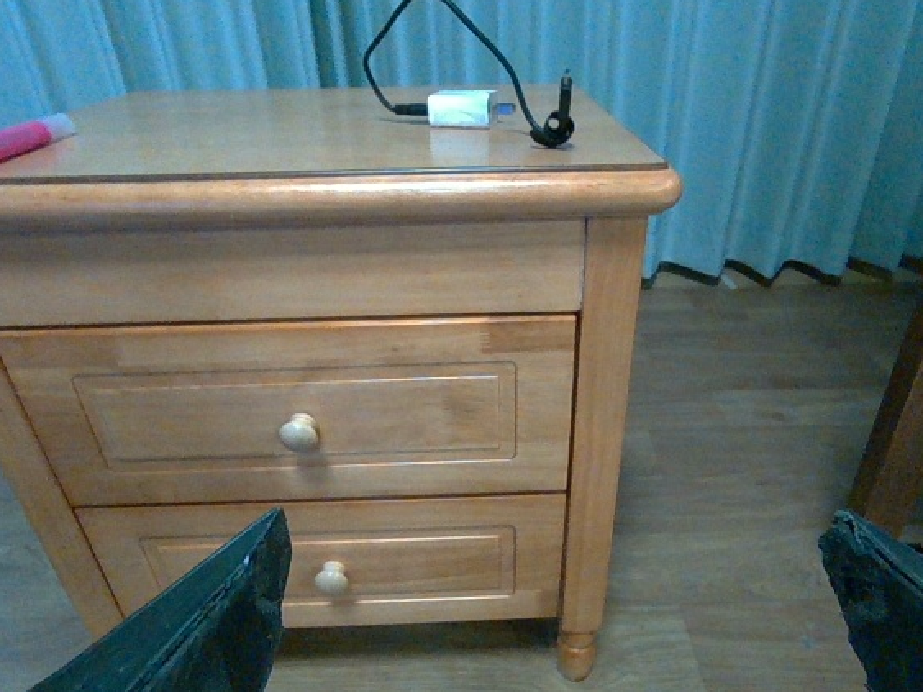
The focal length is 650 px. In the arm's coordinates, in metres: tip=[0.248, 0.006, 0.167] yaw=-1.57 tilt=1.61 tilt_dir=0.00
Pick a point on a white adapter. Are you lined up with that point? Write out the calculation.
White adapter: at (461, 109)
Going straight down, the gripper lands: below the image
Error right in the image ≈ -0.031 m
Error up in the image ≈ 0.438 m
Image right, in the arm's axes = (cos(yaw), sin(yaw)) = (cos(-1.57), sin(-1.57)) = (0.001, -1.000)
Image up, in the arm's axes = (-sin(yaw), cos(yaw)) = (1.000, 0.001)
Move = error right * image right + error up * image up = -0.031 * (0.001, -1.000) + 0.438 * (1.000, 0.001) = (0.438, 0.031) m
New position = tip + move = (0.248, 0.006) + (0.438, 0.031) = (0.686, 0.037) m
Distance to move = sqrt(0.438^2 + 0.031^2) = 0.439 m
Lined up (within 0.02 m)? 0.439 >= 0.02, so no
